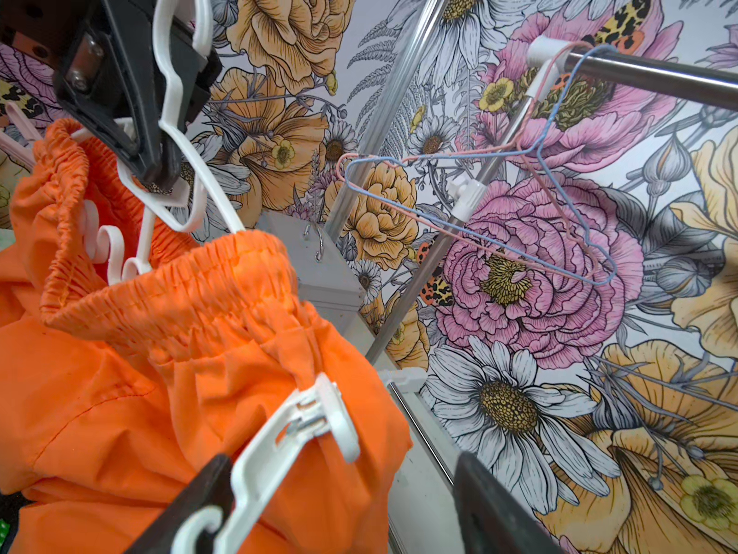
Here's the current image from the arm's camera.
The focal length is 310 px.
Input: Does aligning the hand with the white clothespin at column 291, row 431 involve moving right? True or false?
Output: False
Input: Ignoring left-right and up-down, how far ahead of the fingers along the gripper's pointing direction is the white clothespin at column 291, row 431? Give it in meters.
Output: 0.010 meters
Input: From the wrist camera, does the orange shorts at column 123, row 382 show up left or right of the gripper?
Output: Left
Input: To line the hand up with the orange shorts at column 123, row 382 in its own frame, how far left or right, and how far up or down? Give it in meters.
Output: Left 0.145 meters / down 0.054 meters
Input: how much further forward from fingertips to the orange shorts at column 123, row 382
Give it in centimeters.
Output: 9.3 centimeters
